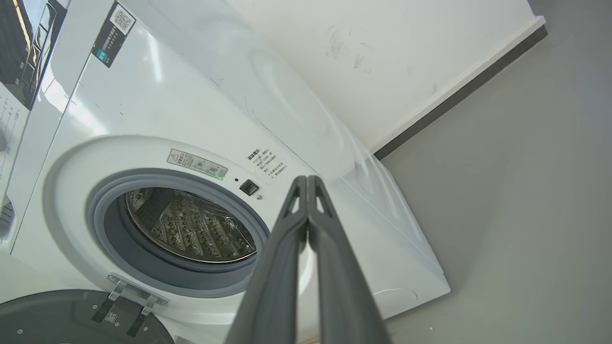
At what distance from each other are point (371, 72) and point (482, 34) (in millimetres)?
367

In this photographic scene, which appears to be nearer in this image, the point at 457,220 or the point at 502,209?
the point at 502,209

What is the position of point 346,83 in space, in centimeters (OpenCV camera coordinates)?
(15.3, -31.8, 86.3)

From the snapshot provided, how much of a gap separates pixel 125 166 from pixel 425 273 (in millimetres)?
557

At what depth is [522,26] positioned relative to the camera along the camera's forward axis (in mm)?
718

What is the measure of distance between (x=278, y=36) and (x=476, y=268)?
0.863 m

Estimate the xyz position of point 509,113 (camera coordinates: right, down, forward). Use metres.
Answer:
(0.607, -0.166, 0.677)

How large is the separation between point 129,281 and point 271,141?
493 millimetres

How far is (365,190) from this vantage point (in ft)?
1.553

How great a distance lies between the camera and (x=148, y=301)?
52.7cm

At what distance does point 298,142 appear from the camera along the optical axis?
1.149ft

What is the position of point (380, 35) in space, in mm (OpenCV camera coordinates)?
(251, -445, 771)

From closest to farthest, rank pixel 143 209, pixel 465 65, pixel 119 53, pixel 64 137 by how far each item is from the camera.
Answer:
pixel 119 53 < pixel 64 137 < pixel 143 209 < pixel 465 65

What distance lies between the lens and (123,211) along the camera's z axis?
48.4 cm

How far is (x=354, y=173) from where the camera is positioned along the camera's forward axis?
0.492 meters

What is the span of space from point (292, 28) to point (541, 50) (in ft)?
2.674

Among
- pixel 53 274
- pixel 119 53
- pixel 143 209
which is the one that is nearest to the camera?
pixel 119 53

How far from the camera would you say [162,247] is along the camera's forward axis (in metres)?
0.570

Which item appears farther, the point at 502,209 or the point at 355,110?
the point at 355,110

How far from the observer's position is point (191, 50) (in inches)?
10.69

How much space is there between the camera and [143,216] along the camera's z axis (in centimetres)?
67.5

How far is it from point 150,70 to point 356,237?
368mm

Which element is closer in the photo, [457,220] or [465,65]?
[457,220]
